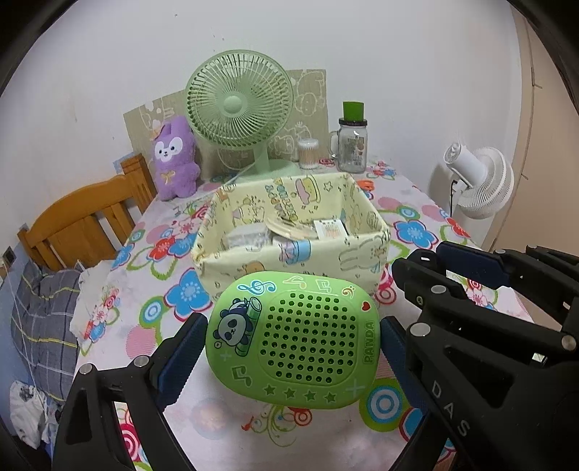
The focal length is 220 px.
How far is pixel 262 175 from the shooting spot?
516 mm

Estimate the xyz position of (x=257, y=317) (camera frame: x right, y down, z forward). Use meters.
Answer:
(-0.018, 0.033, 0.112)

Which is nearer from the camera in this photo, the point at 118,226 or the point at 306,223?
the point at 306,223

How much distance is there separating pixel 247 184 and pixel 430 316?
0.290 metres

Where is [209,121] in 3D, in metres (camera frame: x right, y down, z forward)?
(-0.158, -0.254, 0.353)

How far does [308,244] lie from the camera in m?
0.195

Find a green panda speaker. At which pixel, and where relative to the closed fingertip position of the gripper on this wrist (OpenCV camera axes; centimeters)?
[293, 341], offset (0.1, 0.8, -2.6)

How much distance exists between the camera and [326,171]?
0.554 m

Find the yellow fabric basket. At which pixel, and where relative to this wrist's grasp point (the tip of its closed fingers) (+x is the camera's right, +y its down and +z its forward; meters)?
[290, 253], offset (-0.001, -0.035, 0.066)

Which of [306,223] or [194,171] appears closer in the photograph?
[306,223]

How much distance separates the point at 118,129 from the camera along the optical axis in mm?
440

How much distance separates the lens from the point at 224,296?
119 millimetres

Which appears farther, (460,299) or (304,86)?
(304,86)

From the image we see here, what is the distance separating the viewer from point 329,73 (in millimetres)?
465

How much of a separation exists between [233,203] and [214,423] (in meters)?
0.289

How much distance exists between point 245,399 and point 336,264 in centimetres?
16.4

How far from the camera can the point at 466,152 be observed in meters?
0.495

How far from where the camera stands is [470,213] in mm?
592
